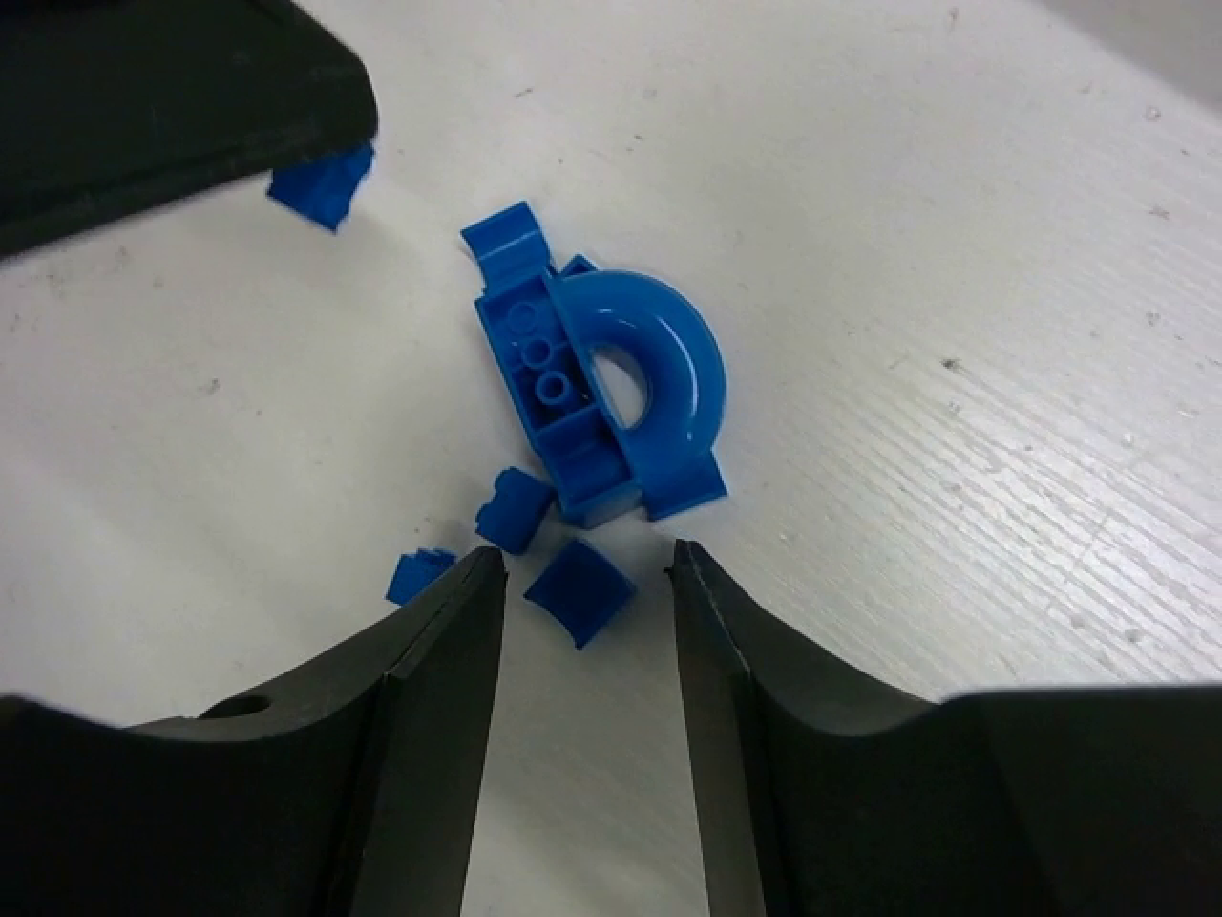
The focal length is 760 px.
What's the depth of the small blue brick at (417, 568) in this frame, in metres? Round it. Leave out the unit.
0.15
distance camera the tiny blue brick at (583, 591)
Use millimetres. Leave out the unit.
151
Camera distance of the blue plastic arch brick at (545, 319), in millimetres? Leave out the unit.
147
